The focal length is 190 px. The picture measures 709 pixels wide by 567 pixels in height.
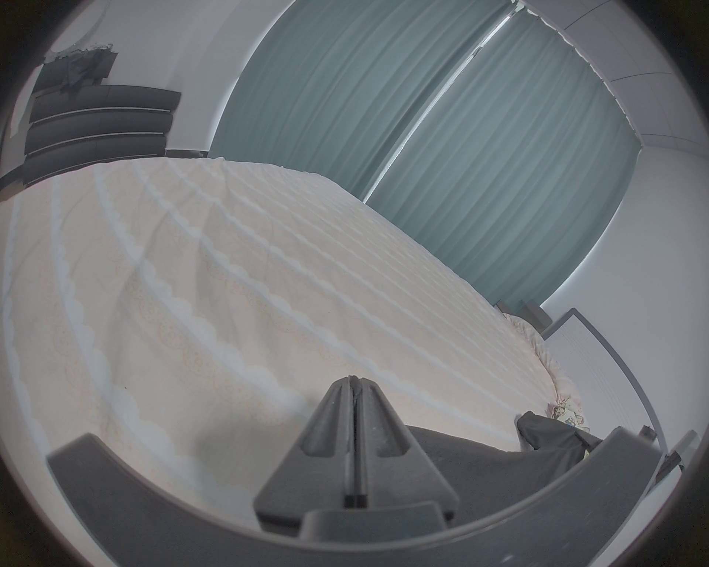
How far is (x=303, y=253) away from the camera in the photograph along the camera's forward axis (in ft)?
0.940

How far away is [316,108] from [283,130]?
30.8cm

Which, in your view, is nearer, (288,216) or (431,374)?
(431,374)

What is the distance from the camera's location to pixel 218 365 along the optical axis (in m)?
0.112

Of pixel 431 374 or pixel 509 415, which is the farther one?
pixel 509 415

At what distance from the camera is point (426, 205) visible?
1.231m

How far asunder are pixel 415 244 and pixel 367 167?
0.694 m

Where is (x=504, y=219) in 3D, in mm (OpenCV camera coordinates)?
(1090, -461, 1127)

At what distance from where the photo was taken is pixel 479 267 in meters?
1.338

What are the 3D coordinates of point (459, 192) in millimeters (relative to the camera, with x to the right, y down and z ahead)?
(723, -621, 1138)

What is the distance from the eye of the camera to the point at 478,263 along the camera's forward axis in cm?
132.5

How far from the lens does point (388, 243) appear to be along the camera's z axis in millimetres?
641

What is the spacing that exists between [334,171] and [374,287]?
125.5cm

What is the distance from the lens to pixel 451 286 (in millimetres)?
717

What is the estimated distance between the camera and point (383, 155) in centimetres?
115.0

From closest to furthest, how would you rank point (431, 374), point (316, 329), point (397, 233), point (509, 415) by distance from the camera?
point (316, 329) < point (431, 374) < point (509, 415) < point (397, 233)

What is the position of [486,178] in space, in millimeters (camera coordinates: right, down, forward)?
(900, -718, 1043)

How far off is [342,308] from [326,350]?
2.84 inches

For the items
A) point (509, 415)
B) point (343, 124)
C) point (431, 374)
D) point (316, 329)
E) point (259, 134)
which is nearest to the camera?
point (316, 329)

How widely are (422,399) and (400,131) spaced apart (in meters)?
1.450

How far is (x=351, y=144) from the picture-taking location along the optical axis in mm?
1162

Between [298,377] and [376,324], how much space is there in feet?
0.453

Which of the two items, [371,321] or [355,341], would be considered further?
[371,321]
